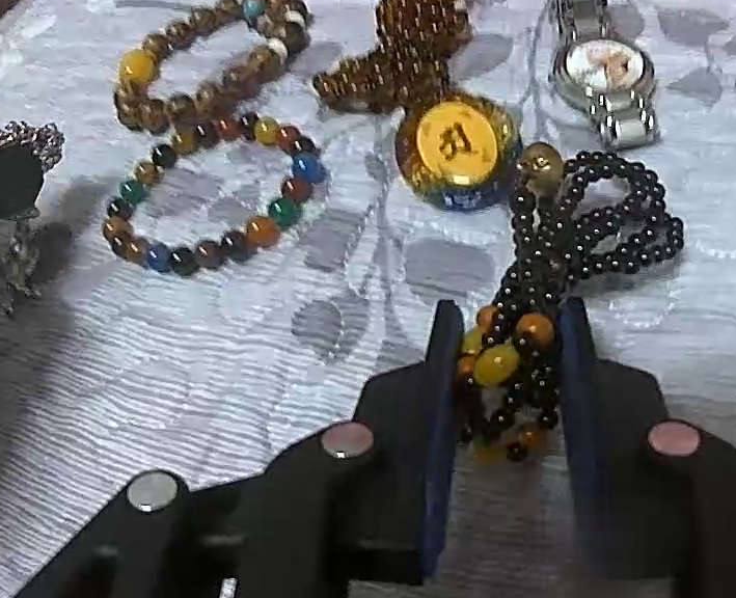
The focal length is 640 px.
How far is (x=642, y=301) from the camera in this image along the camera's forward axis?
0.136 m

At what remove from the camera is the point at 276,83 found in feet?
0.685

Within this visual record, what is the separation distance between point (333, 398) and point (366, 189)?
61mm

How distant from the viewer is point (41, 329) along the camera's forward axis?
17.5 centimetres

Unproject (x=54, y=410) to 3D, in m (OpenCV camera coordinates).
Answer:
(-0.086, 0.034, 0.159)

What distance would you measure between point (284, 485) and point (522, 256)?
73mm

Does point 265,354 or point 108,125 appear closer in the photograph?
point 265,354

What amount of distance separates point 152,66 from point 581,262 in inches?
7.00

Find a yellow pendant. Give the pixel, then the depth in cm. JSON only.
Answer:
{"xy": [456, 150], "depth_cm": 16.5}

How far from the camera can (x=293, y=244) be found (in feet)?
0.555

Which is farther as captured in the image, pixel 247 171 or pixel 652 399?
pixel 247 171

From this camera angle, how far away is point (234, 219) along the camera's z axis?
0.588 feet

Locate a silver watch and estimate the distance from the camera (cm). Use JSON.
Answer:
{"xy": [599, 65], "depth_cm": 16.8}

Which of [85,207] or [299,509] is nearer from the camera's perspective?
[299,509]

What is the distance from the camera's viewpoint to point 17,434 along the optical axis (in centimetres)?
15.7

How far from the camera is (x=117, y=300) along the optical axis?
0.570 ft

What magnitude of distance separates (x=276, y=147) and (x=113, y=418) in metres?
0.093

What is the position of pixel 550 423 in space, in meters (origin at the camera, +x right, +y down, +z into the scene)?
(0.033, 0.024, 0.114)

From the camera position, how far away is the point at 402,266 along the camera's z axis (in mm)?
158

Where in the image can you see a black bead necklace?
(591, 212)
